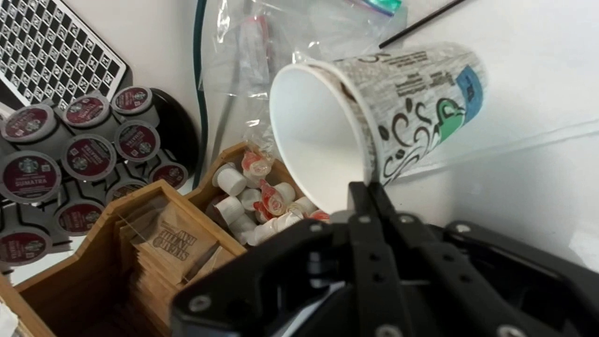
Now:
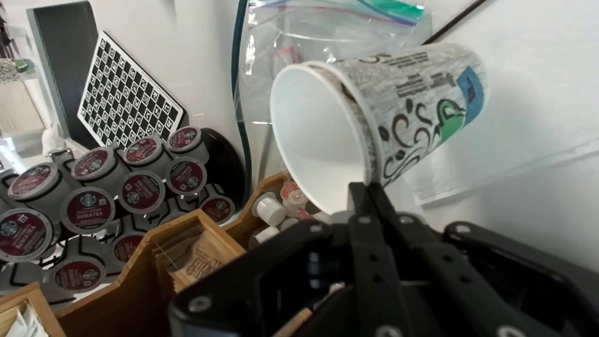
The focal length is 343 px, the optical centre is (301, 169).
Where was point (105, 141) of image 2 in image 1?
[22, 91]
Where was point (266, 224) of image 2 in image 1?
[226, 194]
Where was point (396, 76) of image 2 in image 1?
[396, 75]
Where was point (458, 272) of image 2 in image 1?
on the gripper
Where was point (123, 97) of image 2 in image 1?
[47, 42]
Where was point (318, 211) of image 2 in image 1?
[278, 183]
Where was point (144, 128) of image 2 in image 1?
[75, 81]
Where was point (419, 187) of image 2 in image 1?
hidden
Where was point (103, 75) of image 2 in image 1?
[17, 11]
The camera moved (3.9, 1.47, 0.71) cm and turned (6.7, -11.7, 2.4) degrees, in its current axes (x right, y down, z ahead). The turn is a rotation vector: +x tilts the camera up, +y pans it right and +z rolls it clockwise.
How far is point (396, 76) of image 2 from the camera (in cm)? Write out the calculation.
Same point in image 1: (396, 75)
Lens distortion: small
Without the rotation = (396, 75) rotated by (-6.7, 11.7, -2.4) degrees = (470, 106)
Shift in x = 470 - 396 = 74 px
Pixels from centre = 470 - 301 = 169 px
Depth = (focal length · move right - pixels from centre · move ahead) / shift = (343 · 3.9 - 169 · 0.71) / 74 = (1337.7 - 119.99) / 74 = 1217.71 / 74 = 16.5 cm
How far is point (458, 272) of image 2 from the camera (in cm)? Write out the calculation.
Same point in image 1: it moves with the camera, so can't triangulate
Estimated depth ≈ 9.1 cm
